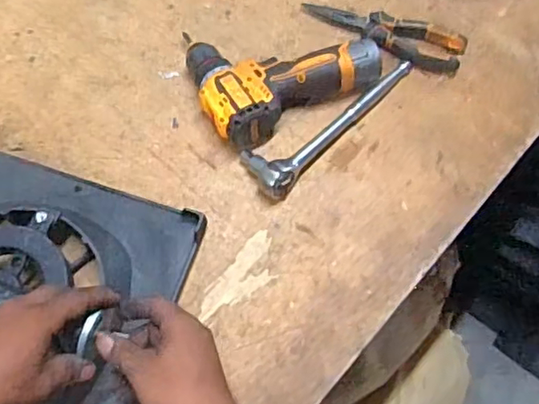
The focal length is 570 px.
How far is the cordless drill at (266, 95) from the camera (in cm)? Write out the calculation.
Edges: (188, 75), (382, 72)
Actual size across the view ≈ 23.1 cm
Size in pixels = √((382 − 188)² + (75 − 72)²) = 194 px
Depth = focal length × actual size ÷ size in pixels = 570 × 23.1 ÷ 194 = 67.9 cm
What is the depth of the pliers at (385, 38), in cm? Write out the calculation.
Edges: (303, 4), (460, 61)
Actual size across the view ≈ 20.9 cm
Size in pixels = √((460 − 303)² + (61 − 4)²) = 167 px
Depth = focal length × actual size ÷ size in pixels = 570 × 20.9 ÷ 167 = 71.3 cm
